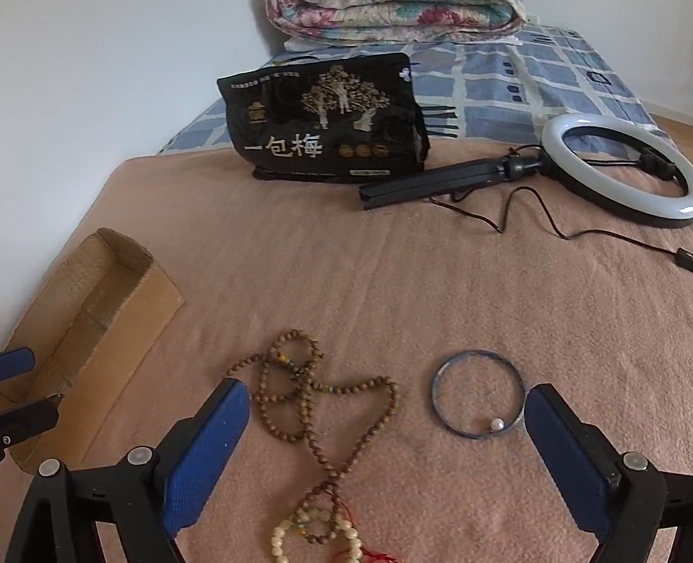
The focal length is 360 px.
How far from the camera would you say the spot at pixel (132,38) is? Use centimeters. Roughly is fine. 52 cm
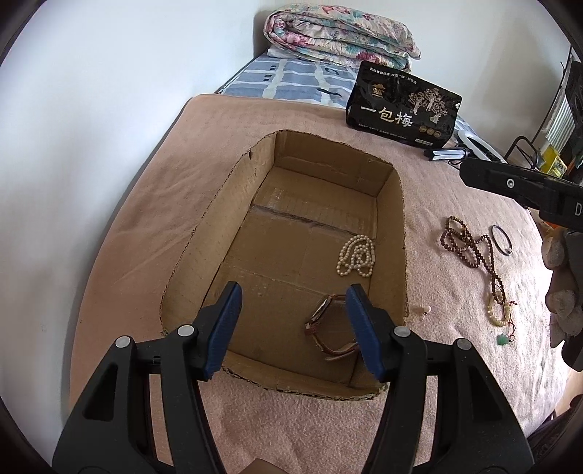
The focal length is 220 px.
How far from the camera would you say the spot at pixel (177,248) is? Use centimeters. Roughly is fine. 22 cm
